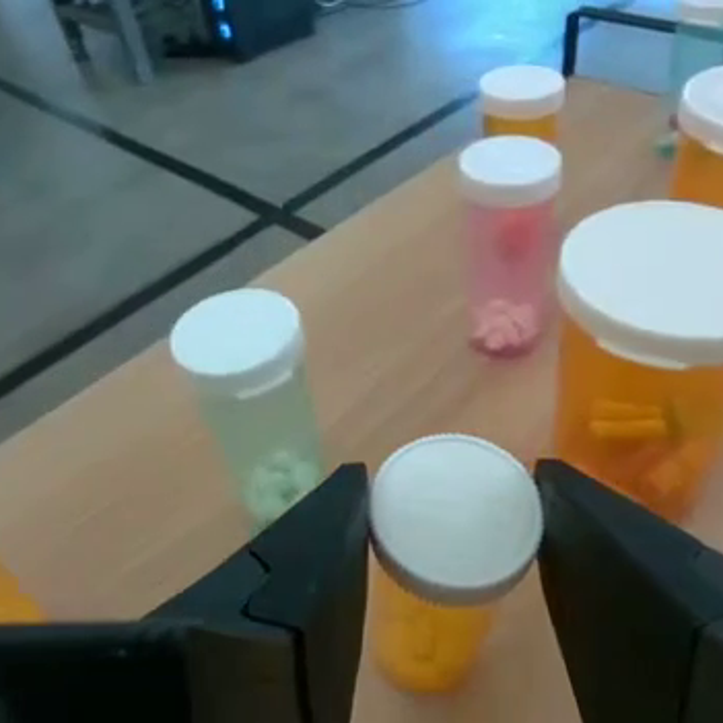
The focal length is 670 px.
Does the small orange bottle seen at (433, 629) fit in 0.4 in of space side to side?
no

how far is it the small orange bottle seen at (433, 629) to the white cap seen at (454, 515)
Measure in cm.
3.1 cm

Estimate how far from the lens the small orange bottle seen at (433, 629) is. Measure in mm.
The camera is 120 mm from the small orange bottle seen at (433, 629).

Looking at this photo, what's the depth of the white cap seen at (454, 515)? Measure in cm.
It's about 10.1 cm away.

